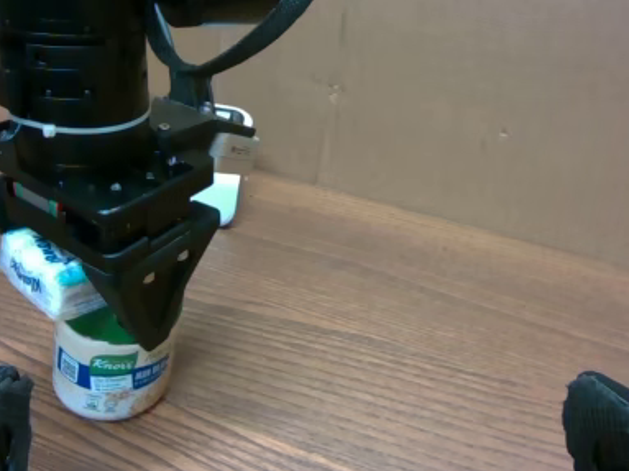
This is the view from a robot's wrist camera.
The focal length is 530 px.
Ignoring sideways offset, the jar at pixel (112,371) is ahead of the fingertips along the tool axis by 14 centimetres.
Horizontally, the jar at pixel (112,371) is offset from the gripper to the left.
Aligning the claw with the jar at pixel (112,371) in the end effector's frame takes 10 centimetres left and 12 centimetres down.
